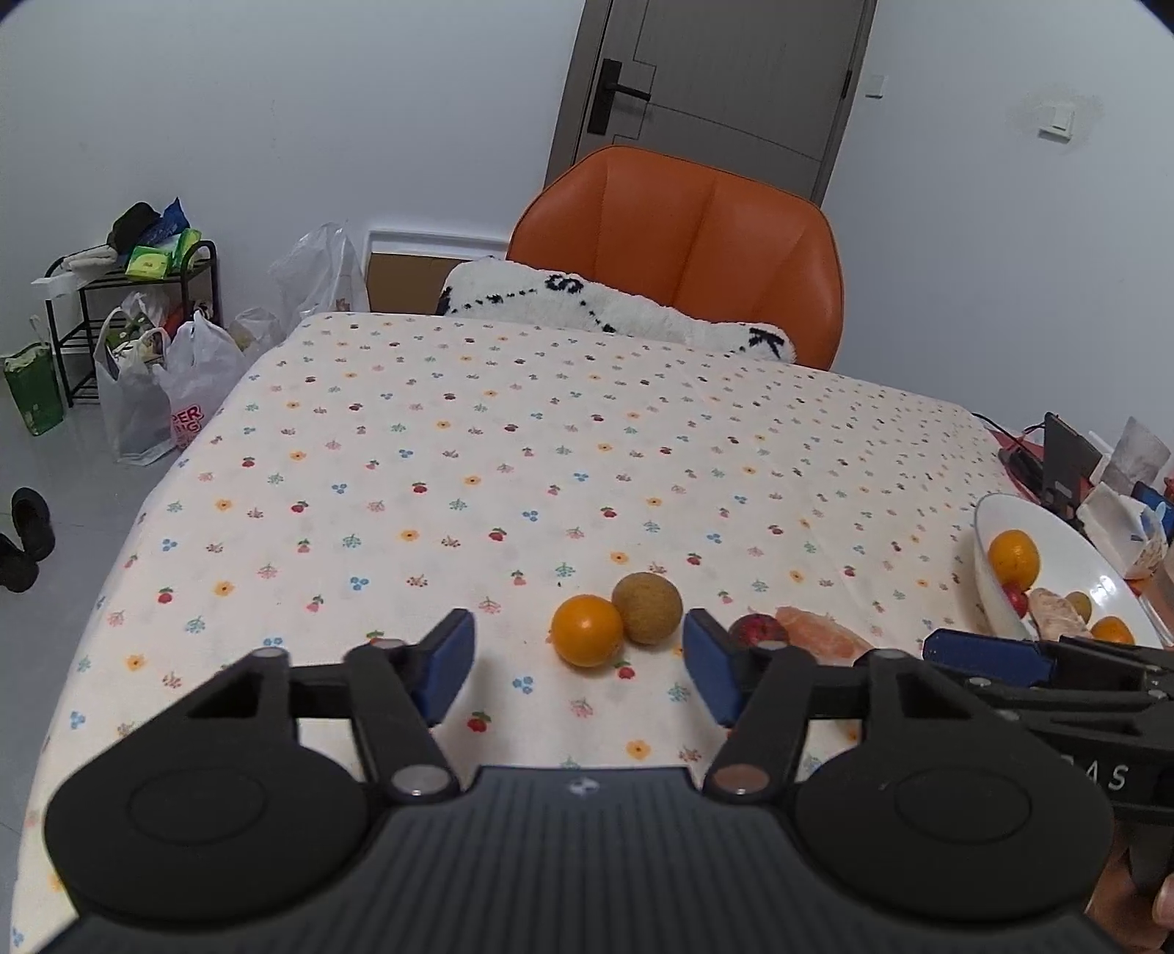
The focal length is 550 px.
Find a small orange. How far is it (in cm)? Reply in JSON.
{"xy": [585, 627], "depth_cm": 17.6}
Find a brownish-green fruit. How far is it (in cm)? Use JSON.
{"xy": [650, 607], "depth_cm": 19.0}
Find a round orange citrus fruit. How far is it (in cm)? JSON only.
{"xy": [1012, 555], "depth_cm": 24.5}
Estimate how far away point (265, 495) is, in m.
0.21
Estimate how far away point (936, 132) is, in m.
0.96
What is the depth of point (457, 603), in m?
0.20
